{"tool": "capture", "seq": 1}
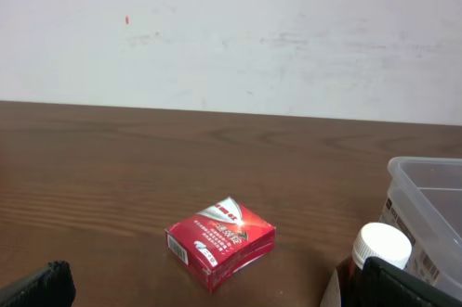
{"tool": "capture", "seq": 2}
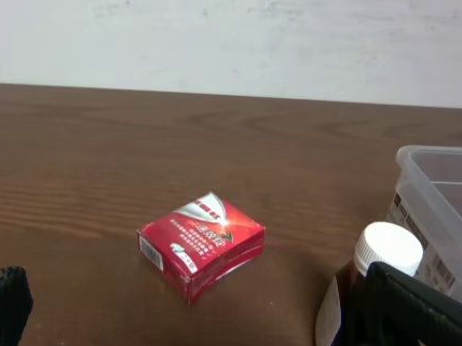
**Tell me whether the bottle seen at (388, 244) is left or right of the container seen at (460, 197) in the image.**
left

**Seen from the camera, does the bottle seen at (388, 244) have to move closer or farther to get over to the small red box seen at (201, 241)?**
farther

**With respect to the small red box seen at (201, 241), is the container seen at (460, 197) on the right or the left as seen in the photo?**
right

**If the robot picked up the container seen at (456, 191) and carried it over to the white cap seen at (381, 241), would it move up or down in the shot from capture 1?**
down

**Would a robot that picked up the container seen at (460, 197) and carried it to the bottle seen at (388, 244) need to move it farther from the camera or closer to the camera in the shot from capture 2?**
closer

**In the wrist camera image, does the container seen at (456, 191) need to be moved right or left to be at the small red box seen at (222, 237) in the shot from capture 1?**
left

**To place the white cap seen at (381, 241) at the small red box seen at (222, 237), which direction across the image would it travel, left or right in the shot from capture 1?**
left

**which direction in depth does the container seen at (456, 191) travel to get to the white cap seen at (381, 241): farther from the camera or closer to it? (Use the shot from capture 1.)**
closer

